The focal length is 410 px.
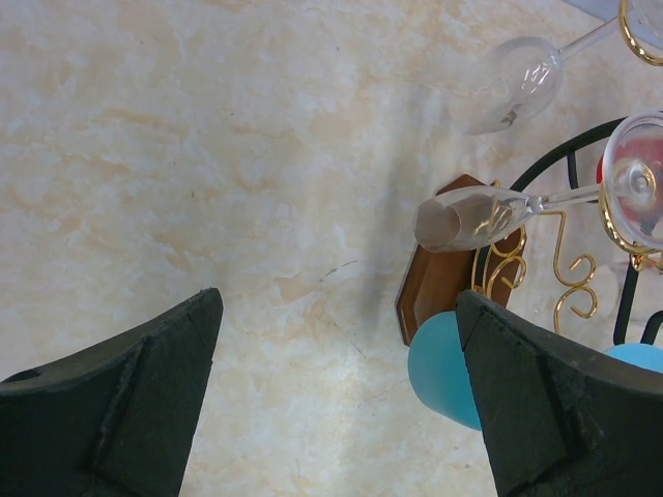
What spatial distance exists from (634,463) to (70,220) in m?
0.415

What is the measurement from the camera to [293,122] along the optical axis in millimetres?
429

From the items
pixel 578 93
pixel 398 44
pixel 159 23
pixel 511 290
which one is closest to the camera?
pixel 159 23

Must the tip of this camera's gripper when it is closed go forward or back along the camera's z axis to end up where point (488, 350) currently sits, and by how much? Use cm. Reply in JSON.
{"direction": "back", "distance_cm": 3.2}

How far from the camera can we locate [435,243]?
0.374 metres

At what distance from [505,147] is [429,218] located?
8.50 inches

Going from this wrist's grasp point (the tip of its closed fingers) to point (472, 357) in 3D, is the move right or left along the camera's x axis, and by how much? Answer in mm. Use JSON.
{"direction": "right", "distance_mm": 43}

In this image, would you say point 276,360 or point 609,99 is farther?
point 609,99

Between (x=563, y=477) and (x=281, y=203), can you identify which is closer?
(x=563, y=477)

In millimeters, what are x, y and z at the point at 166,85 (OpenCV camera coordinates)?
(-165, -159, 389)

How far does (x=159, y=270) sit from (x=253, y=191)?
119mm

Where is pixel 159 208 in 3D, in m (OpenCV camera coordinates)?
(-0.169, -0.039, 0.383)

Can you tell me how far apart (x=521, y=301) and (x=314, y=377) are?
0.284m

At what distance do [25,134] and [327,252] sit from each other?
0.969ft

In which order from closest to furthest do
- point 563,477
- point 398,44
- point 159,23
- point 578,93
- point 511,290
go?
1. point 563,477
2. point 159,23
3. point 398,44
4. point 511,290
5. point 578,93

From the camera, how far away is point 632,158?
199 millimetres

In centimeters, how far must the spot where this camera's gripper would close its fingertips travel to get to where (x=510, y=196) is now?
19.5

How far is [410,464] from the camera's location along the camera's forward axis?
45.7cm

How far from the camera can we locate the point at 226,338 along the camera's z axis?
398 millimetres

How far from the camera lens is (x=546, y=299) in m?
0.530

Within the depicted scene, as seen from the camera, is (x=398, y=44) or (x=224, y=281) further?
(x=398, y=44)

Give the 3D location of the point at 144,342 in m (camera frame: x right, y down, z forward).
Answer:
(-0.046, 0.022, 0.096)

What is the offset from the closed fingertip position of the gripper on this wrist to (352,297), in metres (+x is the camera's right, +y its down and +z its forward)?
(0.017, 0.034, 0.293)

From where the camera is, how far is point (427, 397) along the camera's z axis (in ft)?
1.020

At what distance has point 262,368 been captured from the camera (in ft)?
1.338

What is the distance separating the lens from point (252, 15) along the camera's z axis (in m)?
0.419

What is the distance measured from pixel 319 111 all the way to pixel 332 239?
14.0 centimetres
